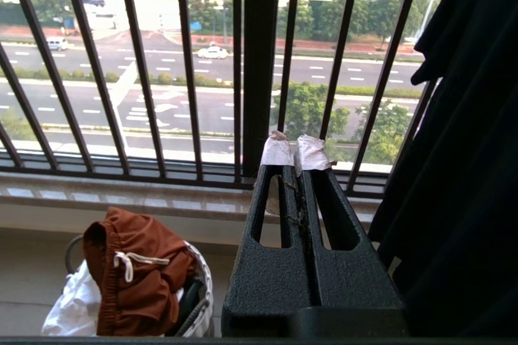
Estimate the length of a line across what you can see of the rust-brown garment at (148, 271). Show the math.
Real size ≈ 24.8 cm
Opposite edges: (89, 271), (195, 271)
Size in pixels = 195 - 89 = 106 px
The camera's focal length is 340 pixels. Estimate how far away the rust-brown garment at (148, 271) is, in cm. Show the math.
Distance from the camera = focal length × real size / size in pixels = 340 × 24.8 / 106 = 79.5 cm
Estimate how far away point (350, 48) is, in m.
0.854
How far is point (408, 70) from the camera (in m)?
0.897
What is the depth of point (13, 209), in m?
1.224
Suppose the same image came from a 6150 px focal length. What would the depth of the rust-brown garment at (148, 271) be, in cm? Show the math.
Distance from the camera = focal length × real size / size in pixels = 6150 × 24.8 / 106 = 1438.9 cm
